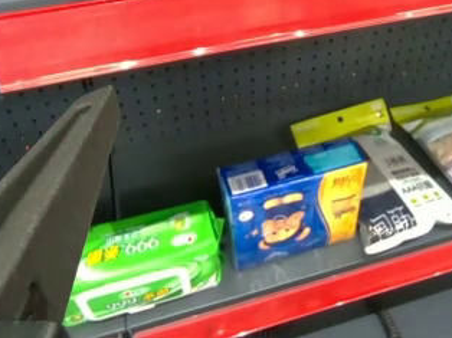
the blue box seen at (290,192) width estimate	15.5 centimeters
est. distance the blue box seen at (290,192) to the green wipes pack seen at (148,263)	16.3 centimeters
